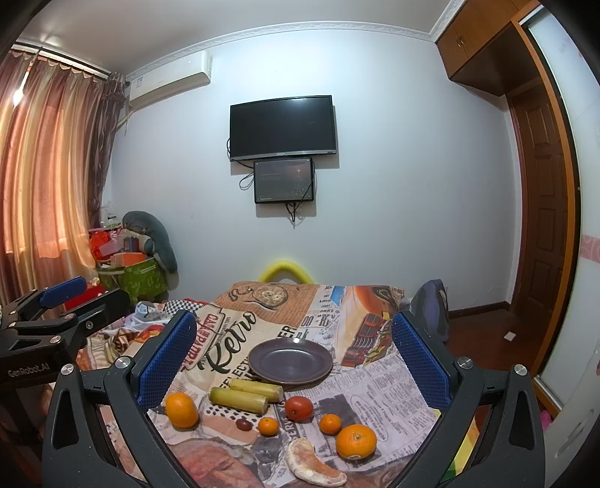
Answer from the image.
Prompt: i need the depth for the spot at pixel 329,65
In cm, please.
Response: About 132.7 centimeters.

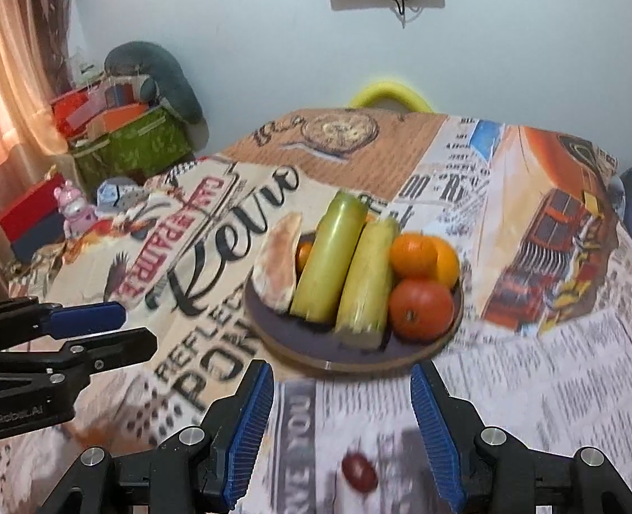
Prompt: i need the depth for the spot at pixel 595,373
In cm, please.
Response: About 19.4 centimeters.

